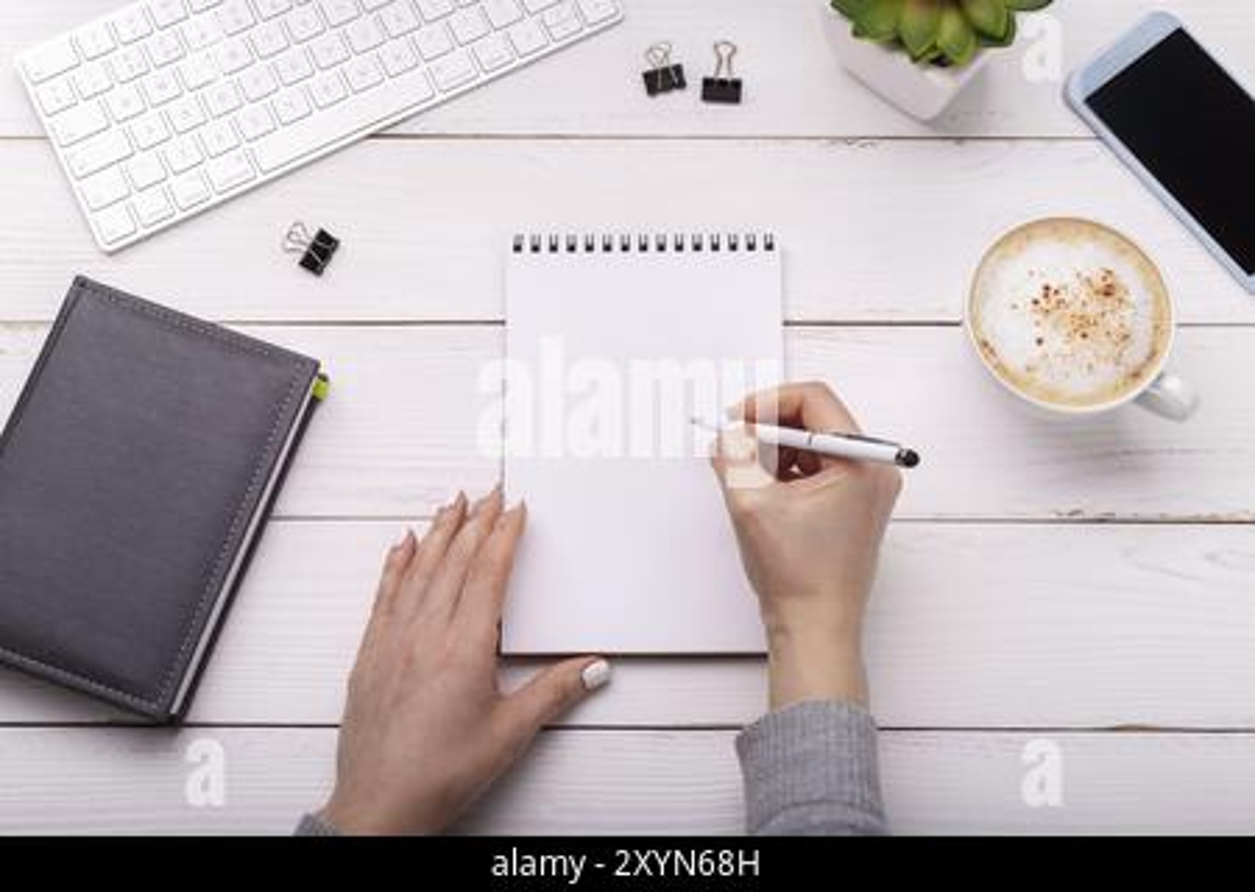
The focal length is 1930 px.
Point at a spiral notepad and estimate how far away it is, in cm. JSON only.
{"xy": [631, 436], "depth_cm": 96.4}
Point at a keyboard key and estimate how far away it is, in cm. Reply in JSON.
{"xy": [341, 121], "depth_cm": 98.6}
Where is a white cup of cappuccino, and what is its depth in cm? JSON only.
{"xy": [1077, 321], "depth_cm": 93.8}
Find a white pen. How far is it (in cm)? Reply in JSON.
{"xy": [832, 444], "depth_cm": 90.8}
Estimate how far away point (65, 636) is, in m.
0.94
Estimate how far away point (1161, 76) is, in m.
0.99
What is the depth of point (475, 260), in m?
0.99
